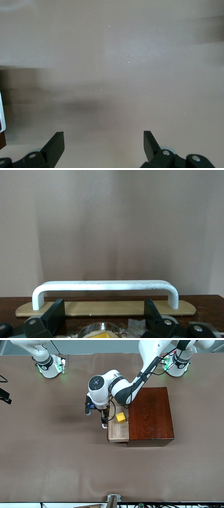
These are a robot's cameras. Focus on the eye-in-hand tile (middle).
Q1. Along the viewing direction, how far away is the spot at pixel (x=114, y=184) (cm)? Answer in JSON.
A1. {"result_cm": 26.5}

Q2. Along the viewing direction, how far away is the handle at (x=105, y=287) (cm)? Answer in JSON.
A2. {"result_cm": 17.2}

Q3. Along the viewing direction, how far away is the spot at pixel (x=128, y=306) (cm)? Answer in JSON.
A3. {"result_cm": 18.8}

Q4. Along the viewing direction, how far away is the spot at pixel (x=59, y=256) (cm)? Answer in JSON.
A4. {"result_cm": 29.8}

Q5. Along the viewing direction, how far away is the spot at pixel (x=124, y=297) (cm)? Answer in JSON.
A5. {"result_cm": 21.7}

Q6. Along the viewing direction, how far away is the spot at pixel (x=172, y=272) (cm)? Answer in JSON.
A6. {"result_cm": 30.2}

